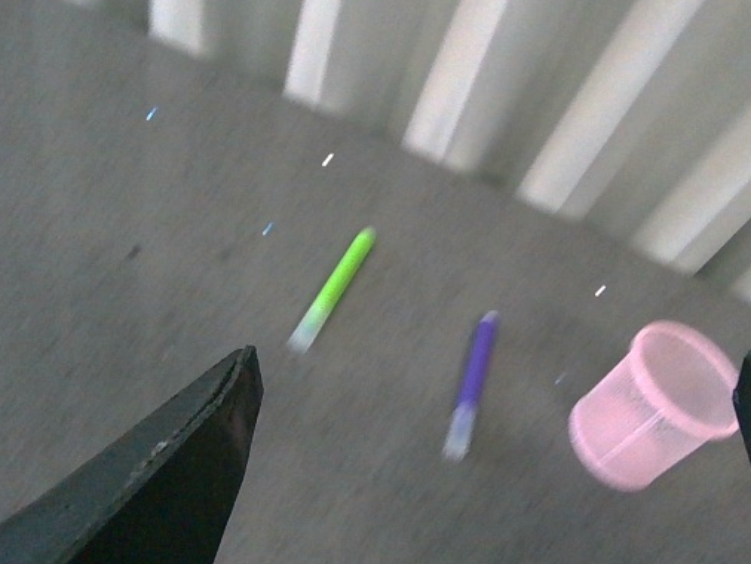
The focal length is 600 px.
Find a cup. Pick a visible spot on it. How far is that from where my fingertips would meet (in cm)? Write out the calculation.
Where the fingertips would meet: at (492, 374), depth ≈ 10.2 cm
Cup: at (659, 404), depth ≈ 36.8 cm
Ahead = object depth − fingertip depth = 36.8 − 10.2 = 26.6 cm
Right of the fingertips ≈ 12.7 cm
Down from the fingertips ≈ 7.5 cm
Straight-line distance = √(ahead² + right² + down²) = √(26.6² + 12.7² + 7.5²) = 30.4 cm
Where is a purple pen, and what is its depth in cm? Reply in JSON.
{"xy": [475, 373], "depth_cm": 45.1}
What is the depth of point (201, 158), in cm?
51.9
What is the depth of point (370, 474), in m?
0.374
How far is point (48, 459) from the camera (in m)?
0.319
